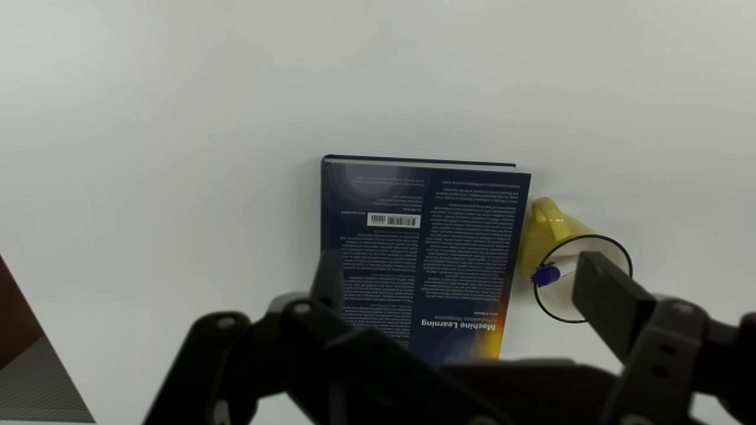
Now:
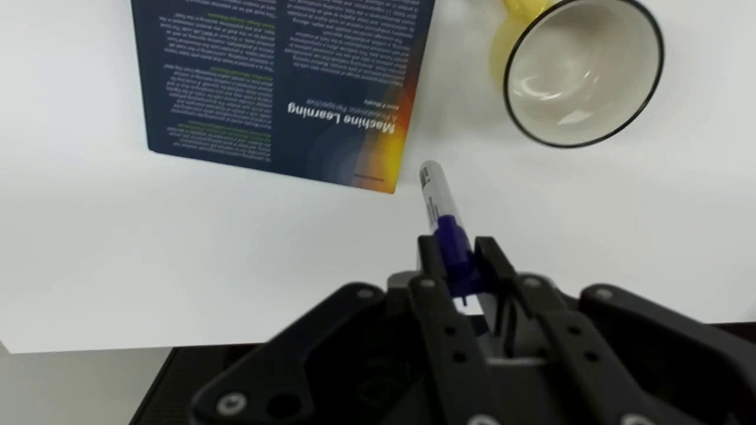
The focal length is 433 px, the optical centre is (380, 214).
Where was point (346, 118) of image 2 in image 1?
[461, 324]
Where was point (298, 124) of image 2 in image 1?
[428, 332]
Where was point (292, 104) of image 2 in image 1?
[424, 320]
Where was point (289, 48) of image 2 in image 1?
[424, 287]
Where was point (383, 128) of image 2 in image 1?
[487, 328]
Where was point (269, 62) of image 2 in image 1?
[410, 296]
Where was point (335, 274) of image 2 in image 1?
out of view
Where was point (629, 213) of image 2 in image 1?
hidden
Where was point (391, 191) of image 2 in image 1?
hidden
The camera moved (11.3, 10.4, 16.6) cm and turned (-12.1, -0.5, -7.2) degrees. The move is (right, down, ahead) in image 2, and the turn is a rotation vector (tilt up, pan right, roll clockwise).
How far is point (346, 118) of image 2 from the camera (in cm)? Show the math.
Match in image 1: (461, 324)
Lens distortion: small
Corrected for the turn = (461, 324) rotated by (12.1, 0.5, 7.2) degrees = (454, 240)
Shift in y = 240 − 118 = 122 px
Pixels from centre = 240 − 214 = 26 px
Depth = (focal length × move down − pixels from centre × move ahead) / shift = (433 × 10.4 − 26 × 16.6) / 122 = (4503.2 − 431.6) / 122 = 4071.6 / 122 = 33.4 cm
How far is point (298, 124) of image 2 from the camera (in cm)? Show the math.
Match in image 1: (428, 332)
Lens distortion: small
Corrected for the turn = (428, 332) rotated by (12.1, 0.5, 7.2) degrees = (421, 243)
Shift in x = 421 − 298 = 123 px
Pixels from centre = 421 − 380 = 41 px
Depth = (focal length × move right − pixels from centre × move ahead) / shift = (433 × 11.3 − 41 × 16.6) / 123 = (4892.9 − 680.6) / 123 = 4212.3 / 123 = 34.2 cm
